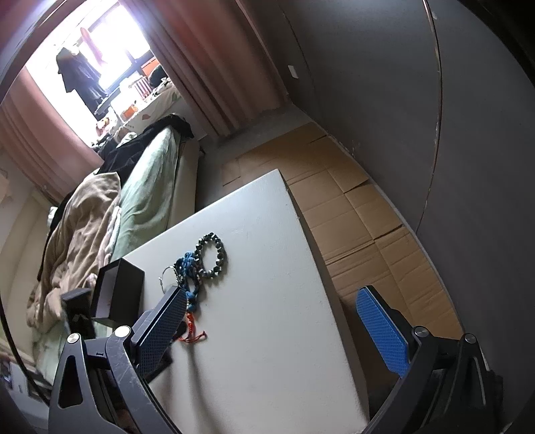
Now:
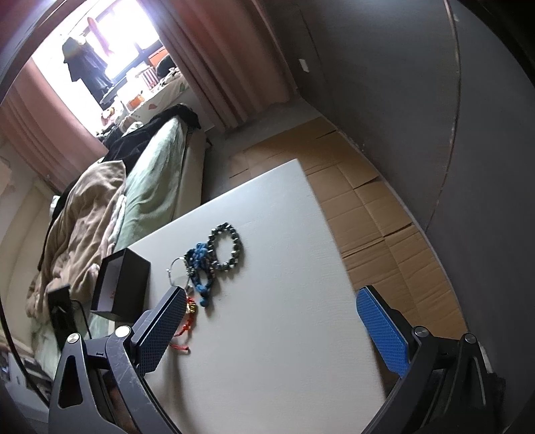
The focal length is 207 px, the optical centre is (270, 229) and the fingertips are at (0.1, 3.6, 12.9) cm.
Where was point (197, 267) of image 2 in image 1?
[185, 275]
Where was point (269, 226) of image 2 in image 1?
[251, 235]
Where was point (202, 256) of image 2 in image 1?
[189, 265]
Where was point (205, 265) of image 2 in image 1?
[192, 273]
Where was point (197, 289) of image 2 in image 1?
[186, 296]
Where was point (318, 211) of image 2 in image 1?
[298, 220]
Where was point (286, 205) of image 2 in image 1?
[267, 214]
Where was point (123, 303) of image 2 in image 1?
[119, 310]
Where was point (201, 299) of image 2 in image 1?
[189, 305]
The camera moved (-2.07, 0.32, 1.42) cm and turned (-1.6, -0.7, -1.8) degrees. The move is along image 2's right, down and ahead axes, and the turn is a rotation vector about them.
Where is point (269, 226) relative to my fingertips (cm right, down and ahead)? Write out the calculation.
Same point in image 1: (251, 235)
Lens distortion: small
Corrected for the turn = (251, 235) rotated by (1.6, 0.7, 1.8) degrees = (253, 229)
Shift in x = 253 - 269 = -16 px
Pixels from centre = 253 - 270 = -17 px
Depth = (focal length * move right - pixels from centre * move ahead) / shift = (207 * (-2.07) - (-17) * 1.42) / (-16) = (-428.49 - (-24.14)) / (-16) = -404.35 / (-16) = 25.3 cm
Right of the camera = (x - centre x) * depth / focal length = (269 - 270) * 25.3 / 207 = -0.1 cm
Down from the camera = (y - centre y) * depth / focal length = (226 - 229) * 25.3 / 207 = -0.4 cm
Offset = (right, down, depth) - fingertips = (-0.1, -0.4, 25.3) - (0.1, 3.6, 12.9) = (-0.2, -4.0, 12.4) cm
Between the fingers? no
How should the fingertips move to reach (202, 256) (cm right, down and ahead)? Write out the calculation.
Same point in image 1: (189, 265)
Lens distortion: too large to triangulate
Depth by eye ≈ 25.2 cm
Right of the camera ≈ -8.6 cm
Down from the camera ≈ 3.5 cm
Offset = (right, down, depth) - fingertips = (-8.6, 3.5, 25.2) - (0.1, 3.6, 12.9) = (-8.7, -0.1, 12.3) cm
Between the fingers? no
